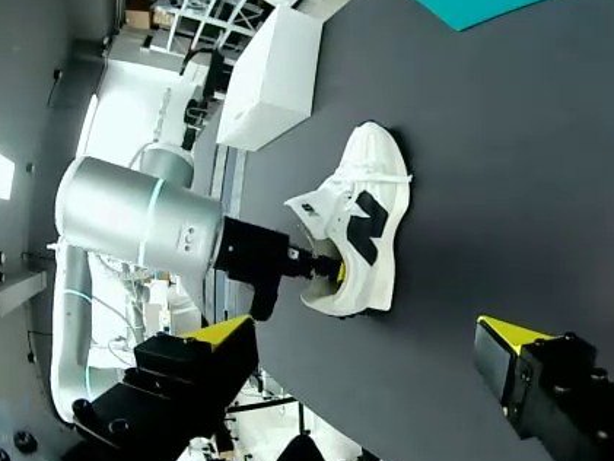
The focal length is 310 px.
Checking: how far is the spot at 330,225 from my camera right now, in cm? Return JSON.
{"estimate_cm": 39}
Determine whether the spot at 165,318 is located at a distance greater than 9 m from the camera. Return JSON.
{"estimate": false}
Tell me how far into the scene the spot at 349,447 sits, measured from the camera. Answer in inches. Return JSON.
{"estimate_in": 65}
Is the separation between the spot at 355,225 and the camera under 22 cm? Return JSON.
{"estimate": false}
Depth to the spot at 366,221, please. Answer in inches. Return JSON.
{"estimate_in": 16}
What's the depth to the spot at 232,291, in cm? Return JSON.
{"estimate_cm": 113}
